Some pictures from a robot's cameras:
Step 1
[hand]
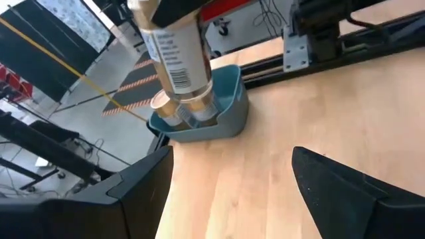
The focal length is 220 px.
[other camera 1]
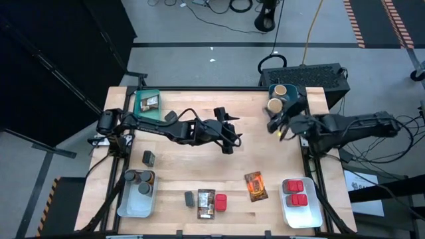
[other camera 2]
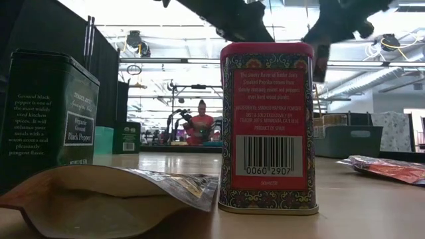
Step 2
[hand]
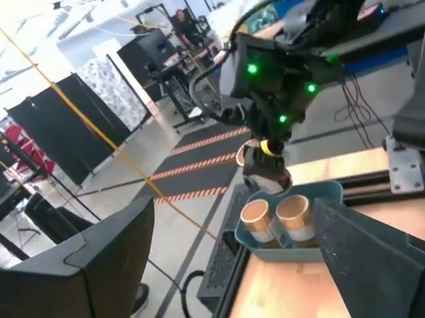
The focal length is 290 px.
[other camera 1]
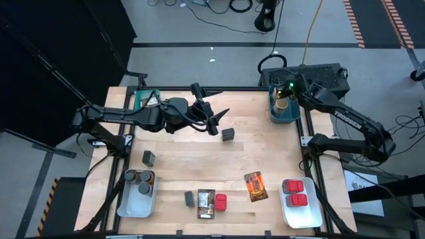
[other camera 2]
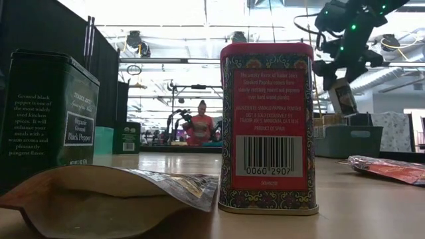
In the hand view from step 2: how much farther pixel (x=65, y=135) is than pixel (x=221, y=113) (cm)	426.6
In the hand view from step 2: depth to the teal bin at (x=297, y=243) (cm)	50.3
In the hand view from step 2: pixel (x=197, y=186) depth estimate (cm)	279.6
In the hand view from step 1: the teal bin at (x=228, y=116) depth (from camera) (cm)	37.7
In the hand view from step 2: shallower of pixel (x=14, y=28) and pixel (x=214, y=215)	pixel (x=214, y=215)
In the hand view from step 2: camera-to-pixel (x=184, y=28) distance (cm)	392.5
